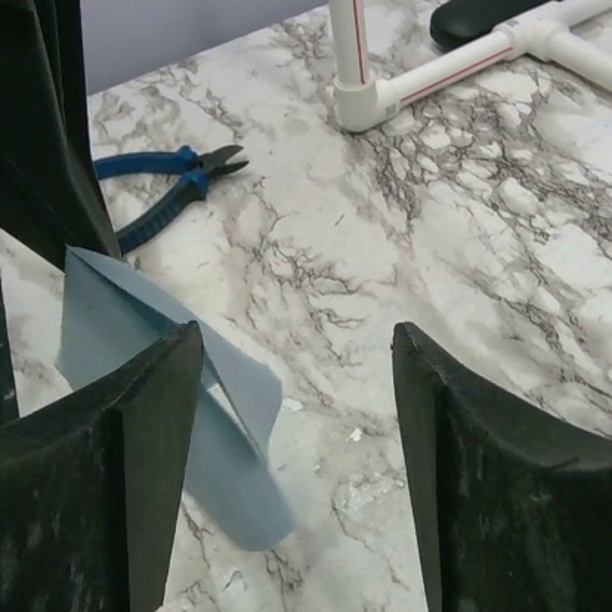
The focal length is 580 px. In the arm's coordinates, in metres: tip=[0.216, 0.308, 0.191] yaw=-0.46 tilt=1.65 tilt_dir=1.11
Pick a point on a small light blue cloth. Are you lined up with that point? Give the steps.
Small light blue cloth: pixel (116, 312)
Where the gripper would land if it went straight down: (357, 561)
Offset right in the picture: about -0.042 m
Offset up in the picture: about 0.001 m
Picture right, in the arm's axes = (cos(yaw), sin(yaw)) = (cos(-0.46), sin(-0.46)) = (0.896, -0.444)
Picture up, in the arm's axes = (-sin(yaw), cos(yaw)) = (0.444, 0.896)
Move = offset right * picture right + offset up * picture up = -0.042 * (0.896, -0.444) + 0.001 * (0.444, 0.896) = (-0.037, 0.020) m
New position = tip + move = (0.216, 0.308) + (-0.037, 0.020) = (0.179, 0.328) m
Length of the move = sqrt((-0.037)^2 + 0.020^2) = 0.042 m
Lined up (within 0.02 m)? 0.042 >= 0.02, so no
